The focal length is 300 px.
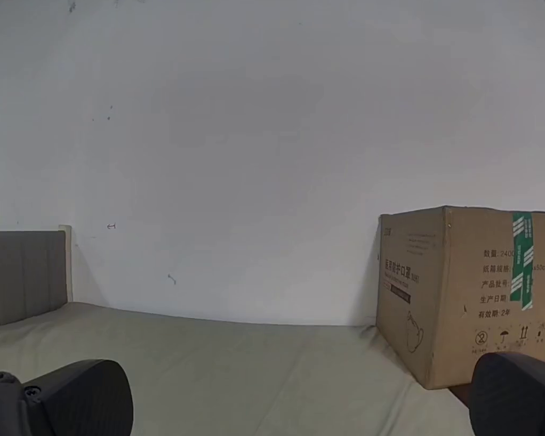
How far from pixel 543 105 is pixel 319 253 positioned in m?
1.613

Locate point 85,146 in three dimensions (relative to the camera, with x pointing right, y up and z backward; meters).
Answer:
(-1.000, 0.371, -1.395)

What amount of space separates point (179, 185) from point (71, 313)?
0.782 m

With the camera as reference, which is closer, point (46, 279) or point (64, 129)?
point (46, 279)

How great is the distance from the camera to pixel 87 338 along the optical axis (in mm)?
906

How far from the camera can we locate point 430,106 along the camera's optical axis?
1284 millimetres

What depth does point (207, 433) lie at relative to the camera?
50.2 cm

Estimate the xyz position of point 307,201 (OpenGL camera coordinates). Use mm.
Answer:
(154, 71, -1315)

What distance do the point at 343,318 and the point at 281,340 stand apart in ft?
1.160

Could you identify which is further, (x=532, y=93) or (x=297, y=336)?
(x=532, y=93)

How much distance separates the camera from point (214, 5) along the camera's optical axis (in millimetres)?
1381

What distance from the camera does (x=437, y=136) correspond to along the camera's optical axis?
1.278 metres

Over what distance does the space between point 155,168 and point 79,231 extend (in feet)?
1.773

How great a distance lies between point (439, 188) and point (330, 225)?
55.0 centimetres

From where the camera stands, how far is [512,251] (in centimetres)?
64.8

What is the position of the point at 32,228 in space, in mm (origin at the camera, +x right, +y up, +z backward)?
(-1374, -63, -1393)

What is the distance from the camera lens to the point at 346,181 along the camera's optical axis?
1306mm

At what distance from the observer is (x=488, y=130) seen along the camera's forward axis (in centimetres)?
125.4

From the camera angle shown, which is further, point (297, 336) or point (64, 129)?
point (64, 129)

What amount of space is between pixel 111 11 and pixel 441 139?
80.27 inches

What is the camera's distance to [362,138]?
1.306 m
